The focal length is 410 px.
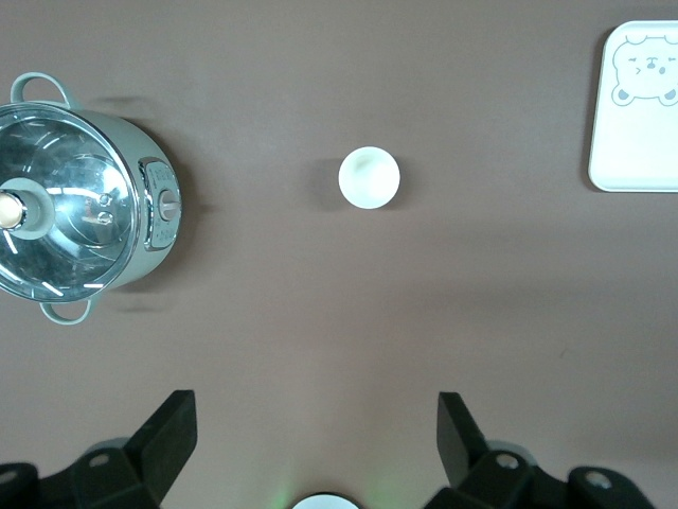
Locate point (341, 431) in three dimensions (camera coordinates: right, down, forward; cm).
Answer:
(-0.1, 28.3, 67.5)

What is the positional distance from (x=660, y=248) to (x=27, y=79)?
2.863 feet

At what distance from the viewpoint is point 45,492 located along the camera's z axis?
0.102m

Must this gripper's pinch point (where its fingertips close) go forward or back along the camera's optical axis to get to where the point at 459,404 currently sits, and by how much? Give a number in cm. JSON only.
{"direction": "back", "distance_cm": 2.6}

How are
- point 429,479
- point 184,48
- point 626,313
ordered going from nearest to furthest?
point 184,48 < point 626,313 < point 429,479

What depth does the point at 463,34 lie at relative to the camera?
0.556m

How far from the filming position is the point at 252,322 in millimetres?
647

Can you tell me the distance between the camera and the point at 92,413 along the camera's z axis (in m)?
0.690

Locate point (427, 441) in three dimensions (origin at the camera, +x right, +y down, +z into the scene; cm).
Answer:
(14.0, 30.0, 67.2)

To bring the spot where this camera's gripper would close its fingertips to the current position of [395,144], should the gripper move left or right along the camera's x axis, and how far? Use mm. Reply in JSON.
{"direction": "right", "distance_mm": 87}

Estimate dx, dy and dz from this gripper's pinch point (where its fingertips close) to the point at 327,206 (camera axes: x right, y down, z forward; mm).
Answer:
(-11, -140, 443)

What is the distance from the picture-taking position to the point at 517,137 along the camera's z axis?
578mm

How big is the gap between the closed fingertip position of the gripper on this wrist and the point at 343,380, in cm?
51.1

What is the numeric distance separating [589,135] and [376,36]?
328 mm

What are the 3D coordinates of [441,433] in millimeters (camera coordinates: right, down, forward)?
(35, 62, 145)

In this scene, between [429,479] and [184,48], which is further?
[429,479]

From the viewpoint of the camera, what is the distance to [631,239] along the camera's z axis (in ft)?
1.957

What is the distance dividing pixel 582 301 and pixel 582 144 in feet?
0.758

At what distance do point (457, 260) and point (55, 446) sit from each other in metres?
0.748

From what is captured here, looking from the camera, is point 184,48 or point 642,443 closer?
point 184,48

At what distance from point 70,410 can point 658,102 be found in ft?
3.349

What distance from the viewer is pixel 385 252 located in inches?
24.28

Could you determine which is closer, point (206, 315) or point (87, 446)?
point (206, 315)

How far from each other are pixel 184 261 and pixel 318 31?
38.7cm

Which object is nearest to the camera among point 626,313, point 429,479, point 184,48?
point 184,48

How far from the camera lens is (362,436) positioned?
0.675 metres

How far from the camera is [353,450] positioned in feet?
2.234
